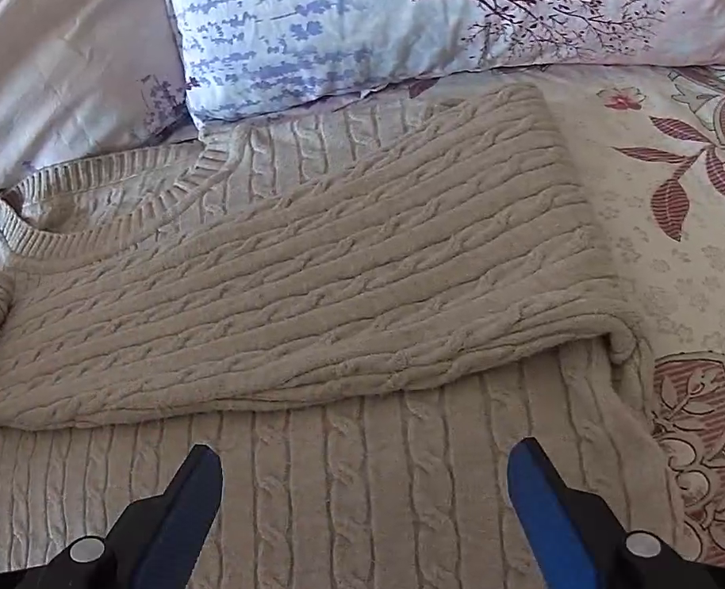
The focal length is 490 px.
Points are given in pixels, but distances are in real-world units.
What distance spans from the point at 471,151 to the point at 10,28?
0.291 m

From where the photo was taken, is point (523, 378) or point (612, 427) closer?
point (612, 427)

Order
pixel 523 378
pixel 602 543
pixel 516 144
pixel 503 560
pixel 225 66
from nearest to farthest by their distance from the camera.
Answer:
pixel 602 543 → pixel 503 560 → pixel 523 378 → pixel 516 144 → pixel 225 66

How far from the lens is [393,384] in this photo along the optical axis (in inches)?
6.36

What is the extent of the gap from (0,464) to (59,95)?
22.7 cm

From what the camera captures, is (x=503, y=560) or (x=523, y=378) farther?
(x=523, y=378)

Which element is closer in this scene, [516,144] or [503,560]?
[503,560]

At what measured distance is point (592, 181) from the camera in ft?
0.672

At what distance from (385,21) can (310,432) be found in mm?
202

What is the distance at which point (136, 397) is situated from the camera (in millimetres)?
187

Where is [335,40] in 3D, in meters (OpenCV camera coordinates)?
(-0.014, -0.136, 0.236)

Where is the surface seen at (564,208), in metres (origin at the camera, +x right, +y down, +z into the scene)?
(0.076, -0.033, 0.172)

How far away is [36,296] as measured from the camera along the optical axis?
25.6cm

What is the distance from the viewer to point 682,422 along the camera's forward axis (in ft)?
0.446

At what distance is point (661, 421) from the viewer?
139 mm

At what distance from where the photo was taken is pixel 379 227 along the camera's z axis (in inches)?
7.99

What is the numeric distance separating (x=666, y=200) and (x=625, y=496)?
13.6cm

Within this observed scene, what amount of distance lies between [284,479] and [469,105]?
181mm

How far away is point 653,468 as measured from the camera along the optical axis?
0.121m

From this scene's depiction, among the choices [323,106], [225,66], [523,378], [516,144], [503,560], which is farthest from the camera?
[323,106]

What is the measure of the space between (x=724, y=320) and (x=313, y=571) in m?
0.173

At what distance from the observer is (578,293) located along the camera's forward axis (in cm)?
14.8

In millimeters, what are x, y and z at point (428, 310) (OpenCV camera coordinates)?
(23, 5, 170)
